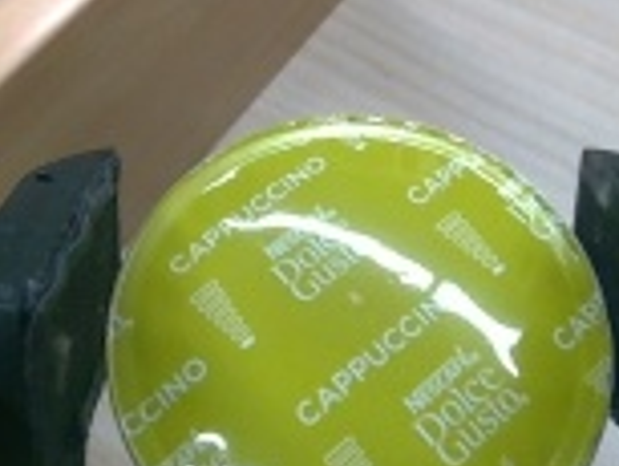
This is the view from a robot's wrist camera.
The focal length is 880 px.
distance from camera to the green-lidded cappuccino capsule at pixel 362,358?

around 3.1 inches

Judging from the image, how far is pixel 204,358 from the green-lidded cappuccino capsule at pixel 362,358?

around 0.6 inches

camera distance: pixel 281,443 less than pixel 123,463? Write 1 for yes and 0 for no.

1

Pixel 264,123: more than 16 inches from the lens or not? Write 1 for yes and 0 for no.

0

